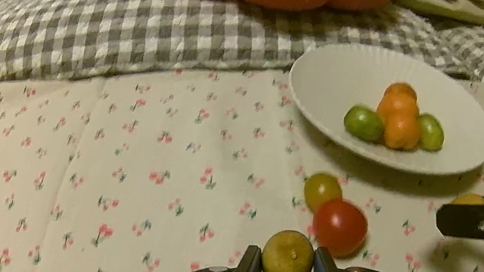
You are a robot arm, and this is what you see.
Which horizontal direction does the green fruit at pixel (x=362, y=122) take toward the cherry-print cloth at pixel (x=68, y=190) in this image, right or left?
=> left
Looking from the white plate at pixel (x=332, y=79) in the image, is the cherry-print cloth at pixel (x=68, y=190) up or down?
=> down
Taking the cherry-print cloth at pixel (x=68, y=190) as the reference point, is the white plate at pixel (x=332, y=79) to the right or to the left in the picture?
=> right
